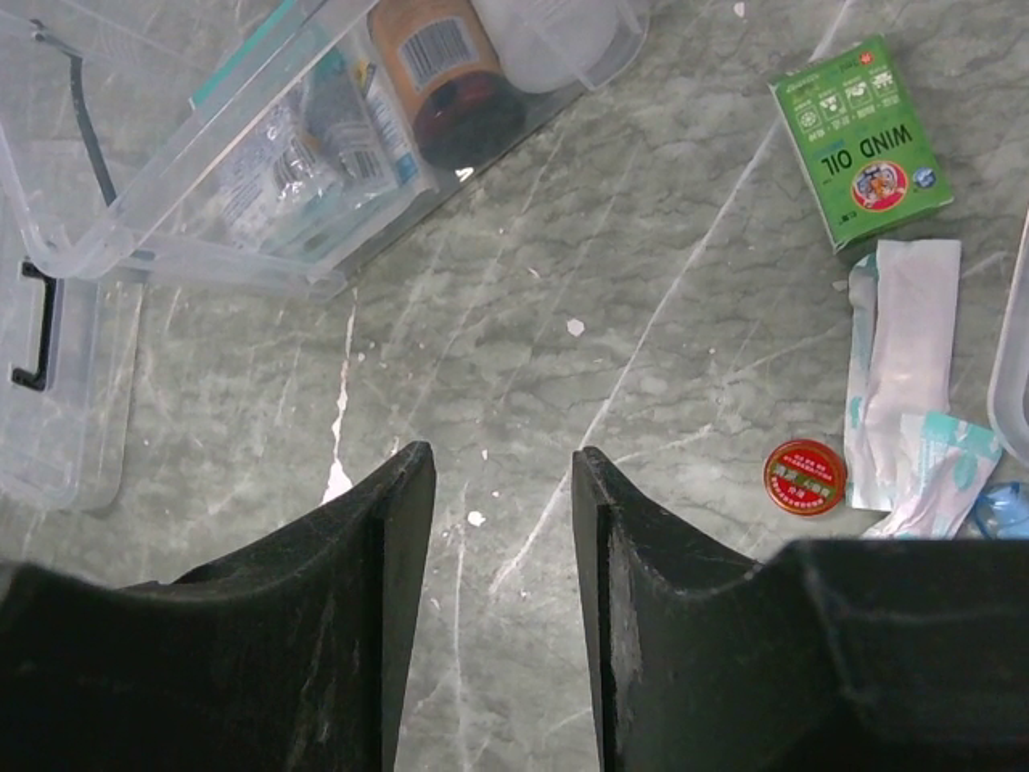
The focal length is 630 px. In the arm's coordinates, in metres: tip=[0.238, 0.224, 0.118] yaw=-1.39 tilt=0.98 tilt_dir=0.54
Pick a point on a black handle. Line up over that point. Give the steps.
Black handle: pixel (26, 378)
Spot straight below the gripper: (647, 428)
Offset right in the image ~ -0.395 m
Offset up in the image ~ 0.019 m
Image right, in the arm's axes = (cos(yaw), sin(yaw)) = (cos(-1.39), sin(-1.39)) = (0.180, -0.984)
Image up, in the arm's axes = (-sin(yaw), cos(yaw)) = (0.984, 0.180)
Move = offset right * image right + offset up * image up = -0.395 * (0.180, -0.984) + 0.019 * (0.984, 0.180) = (-0.052, 0.392) m
Target = tip + move = (0.238, 0.224) + (-0.052, 0.392) = (0.186, 0.616) m
Length of the move = sqrt((-0.052)**2 + 0.392**2) = 0.395 m
Lined up before the move (within 0.02 m)? 0.395 >= 0.02, so no
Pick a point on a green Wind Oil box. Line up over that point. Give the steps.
Green Wind Oil box: pixel (870, 164)
Spot straight below the gripper: (647, 428)
Offset right in the image ~ 0.076 m
Offset up in the image ~ 0.084 m
Image right, in the arm's axes = (cos(yaw), sin(yaw)) = (cos(-1.39), sin(-1.39)) = (0.180, -0.984)
Image up, in the arm's axes = (-sin(yaw), cos(yaw)) = (0.984, 0.180)
Move = offset right * image right + offset up * image up = 0.076 * (0.180, -0.984) + 0.084 * (0.984, 0.180) = (0.096, -0.060) m
Target = tip + move = (0.238, 0.224) + (0.096, -0.060) = (0.334, 0.164) m
Length of the move = sqrt(0.096**2 + (-0.060)**2) = 0.113 m
Lined up before the move (within 0.02 m)? 0.113 >= 0.02, so no
